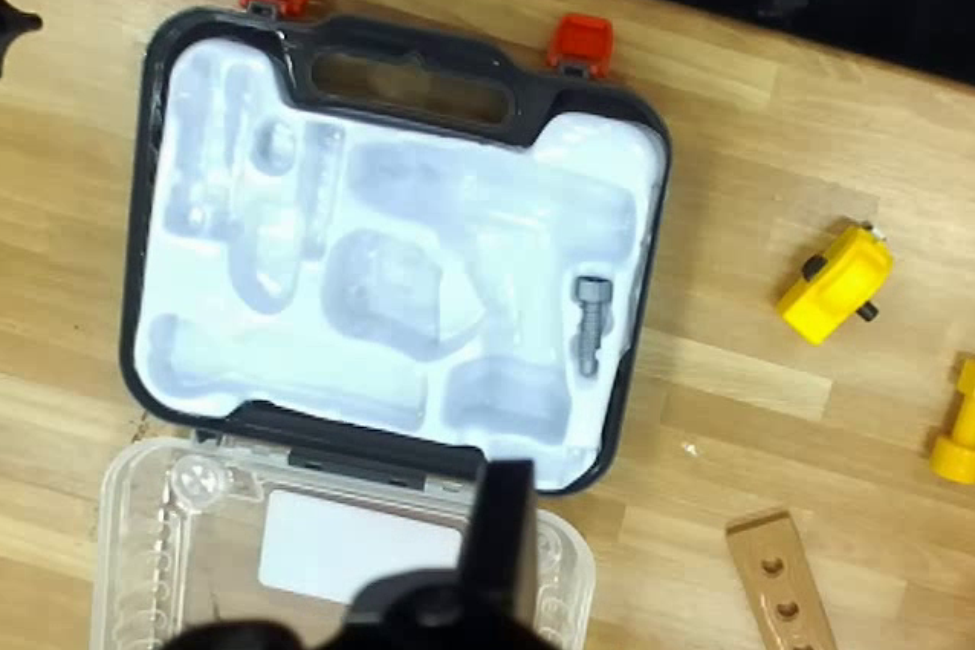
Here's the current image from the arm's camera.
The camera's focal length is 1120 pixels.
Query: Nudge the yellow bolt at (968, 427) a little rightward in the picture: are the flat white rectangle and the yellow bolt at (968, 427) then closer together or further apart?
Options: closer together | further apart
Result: further apart
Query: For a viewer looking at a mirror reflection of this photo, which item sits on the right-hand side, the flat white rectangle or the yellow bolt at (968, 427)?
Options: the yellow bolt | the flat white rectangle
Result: the flat white rectangle
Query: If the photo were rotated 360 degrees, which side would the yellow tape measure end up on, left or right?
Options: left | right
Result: right
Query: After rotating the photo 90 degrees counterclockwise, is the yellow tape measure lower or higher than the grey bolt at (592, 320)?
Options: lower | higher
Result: higher
